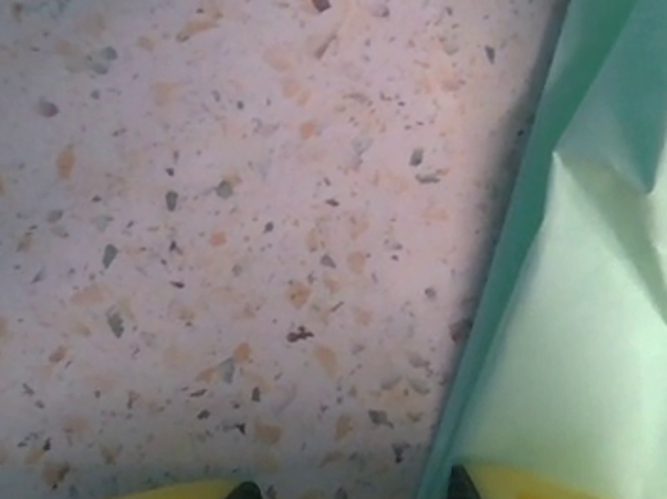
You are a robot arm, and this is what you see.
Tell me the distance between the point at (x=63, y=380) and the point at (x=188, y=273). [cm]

2.0 cm

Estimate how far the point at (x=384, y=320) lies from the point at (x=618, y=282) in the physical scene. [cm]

2.8 cm

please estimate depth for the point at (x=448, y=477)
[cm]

8.9 cm

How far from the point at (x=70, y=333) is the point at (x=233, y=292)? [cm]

2.0 cm

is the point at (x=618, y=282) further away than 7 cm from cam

yep

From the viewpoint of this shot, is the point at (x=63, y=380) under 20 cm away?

yep

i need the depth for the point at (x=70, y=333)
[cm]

8.9 cm

